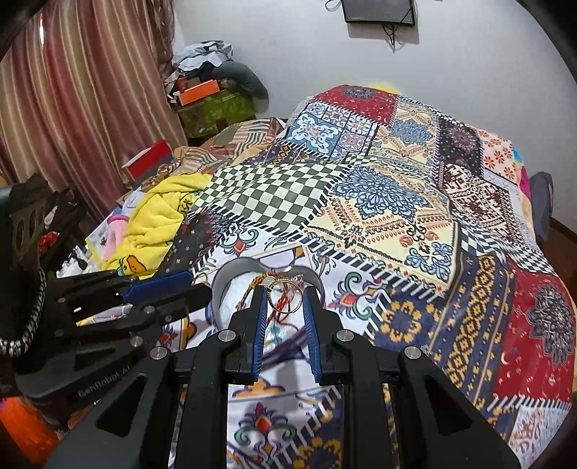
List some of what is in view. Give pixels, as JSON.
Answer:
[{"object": "stone-set ring", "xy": [300, 298]}]

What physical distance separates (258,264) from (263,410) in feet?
0.433

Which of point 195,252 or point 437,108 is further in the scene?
point 437,108

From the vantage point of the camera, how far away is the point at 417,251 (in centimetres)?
19.8

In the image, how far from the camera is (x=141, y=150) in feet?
4.714

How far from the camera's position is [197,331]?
0.194 m

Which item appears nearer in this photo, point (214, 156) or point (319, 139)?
point (319, 139)

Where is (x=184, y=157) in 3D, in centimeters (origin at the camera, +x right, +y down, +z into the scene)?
(-43.0, -36.1, 88.2)

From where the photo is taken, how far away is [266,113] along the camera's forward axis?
5.285 feet

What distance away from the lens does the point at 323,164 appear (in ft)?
1.048

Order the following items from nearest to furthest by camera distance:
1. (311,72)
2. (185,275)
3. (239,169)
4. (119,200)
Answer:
(185,275), (239,169), (119,200), (311,72)

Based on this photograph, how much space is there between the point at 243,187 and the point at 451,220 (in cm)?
30.0

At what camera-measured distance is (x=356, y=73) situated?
1023 mm

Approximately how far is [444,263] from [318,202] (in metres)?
0.164

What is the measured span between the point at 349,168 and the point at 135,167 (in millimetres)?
1108

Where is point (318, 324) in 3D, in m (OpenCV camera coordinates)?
(0.015, 0.035, 0.086)

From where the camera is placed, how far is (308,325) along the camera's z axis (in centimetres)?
9.4

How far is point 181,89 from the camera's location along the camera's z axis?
4.023 ft
